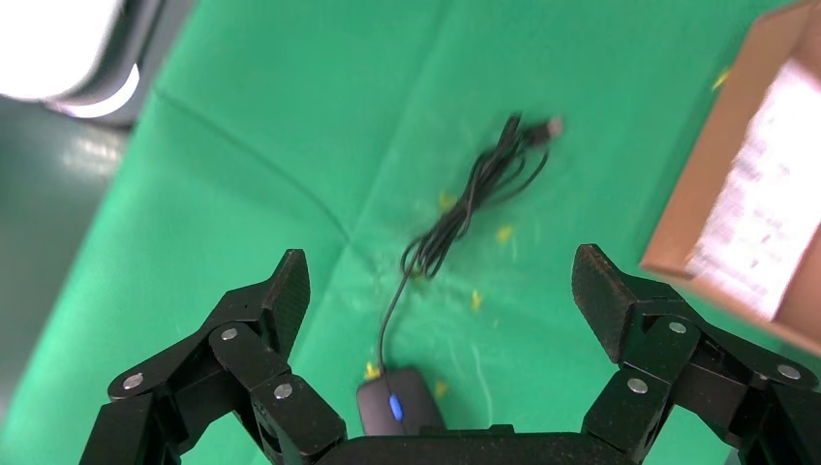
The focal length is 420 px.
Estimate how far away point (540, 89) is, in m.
0.320
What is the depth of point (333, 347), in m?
0.309
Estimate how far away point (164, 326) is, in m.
0.279
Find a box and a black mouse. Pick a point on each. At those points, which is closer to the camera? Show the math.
Box: pixel (734, 249), depth ~ 37.6 cm
Black mouse: pixel (394, 399), depth ~ 31.5 cm
Comparison: 31.5 < 37.6
Closer: black mouse
